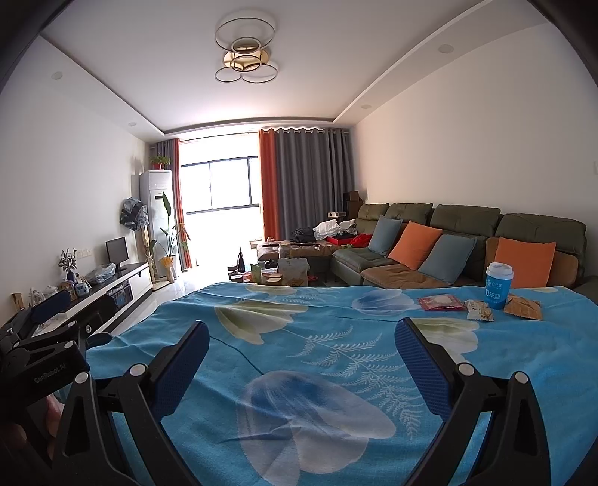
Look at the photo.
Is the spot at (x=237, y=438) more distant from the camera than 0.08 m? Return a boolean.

True

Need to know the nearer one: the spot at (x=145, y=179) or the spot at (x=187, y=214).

The spot at (x=145, y=179) is nearer the lens.

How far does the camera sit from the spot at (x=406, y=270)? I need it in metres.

Approximately 1.77 m.

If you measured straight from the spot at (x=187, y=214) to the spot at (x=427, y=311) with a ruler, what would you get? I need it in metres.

It comes to 4.45 m.

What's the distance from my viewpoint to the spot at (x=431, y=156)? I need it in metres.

It's 2.06 m away.

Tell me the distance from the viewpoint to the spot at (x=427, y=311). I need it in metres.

It's roughly 0.35 m from the lens.

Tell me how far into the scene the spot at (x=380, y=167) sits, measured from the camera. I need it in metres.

Depth: 3.20 m.

